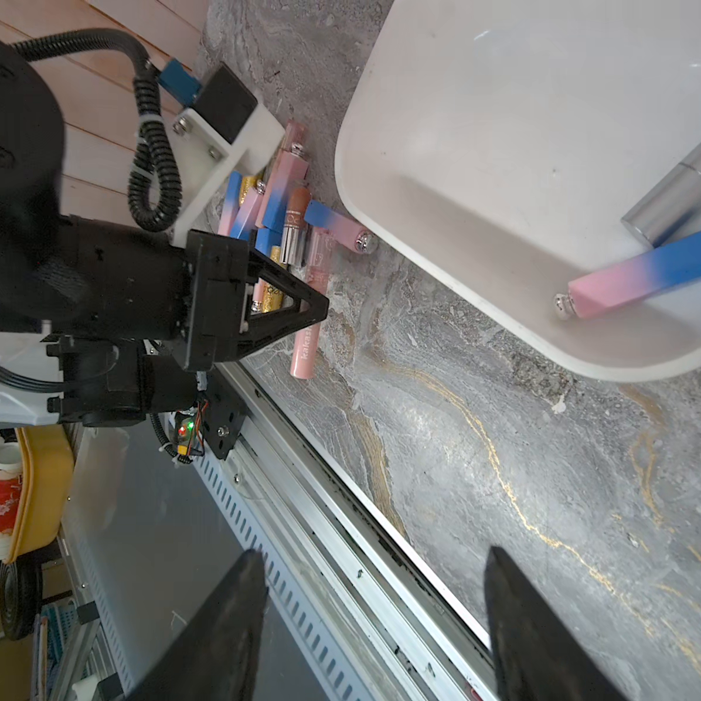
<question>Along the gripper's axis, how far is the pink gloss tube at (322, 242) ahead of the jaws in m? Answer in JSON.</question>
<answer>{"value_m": 0.285}</answer>
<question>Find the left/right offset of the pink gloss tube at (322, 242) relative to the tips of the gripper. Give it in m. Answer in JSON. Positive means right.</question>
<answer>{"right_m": -0.052}</answer>
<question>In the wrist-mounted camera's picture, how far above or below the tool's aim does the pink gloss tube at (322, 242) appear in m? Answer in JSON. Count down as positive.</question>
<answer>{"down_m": -0.010}</answer>
